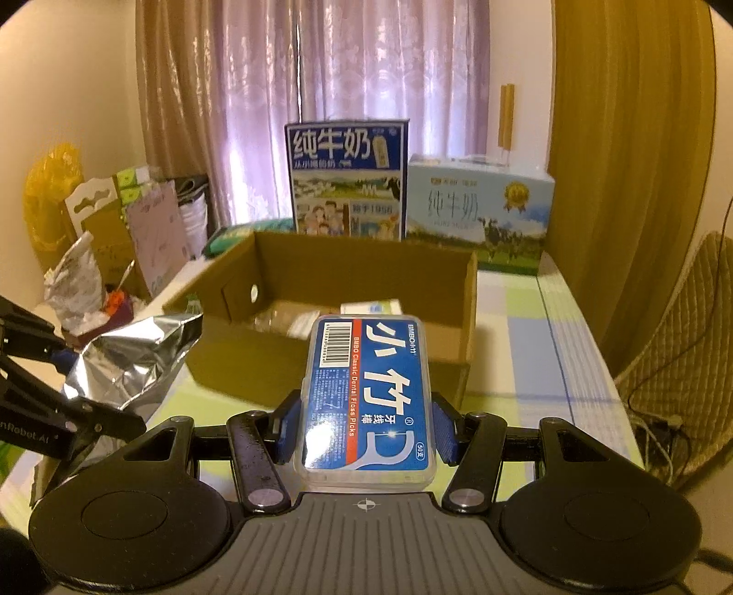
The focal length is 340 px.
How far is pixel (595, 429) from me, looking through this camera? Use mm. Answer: ~346 mm.
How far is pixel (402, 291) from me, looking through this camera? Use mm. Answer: ~498 mm.
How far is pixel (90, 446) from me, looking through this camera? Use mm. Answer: ~134 mm.
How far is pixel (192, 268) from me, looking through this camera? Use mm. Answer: ~1439 mm.
